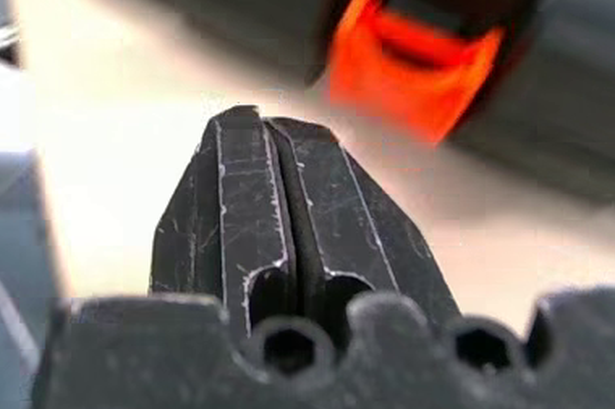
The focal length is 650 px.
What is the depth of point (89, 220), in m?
0.169
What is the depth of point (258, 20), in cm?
15.1
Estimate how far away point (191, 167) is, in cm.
7.7
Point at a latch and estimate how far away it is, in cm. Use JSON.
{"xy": [416, 60], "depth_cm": 13.0}
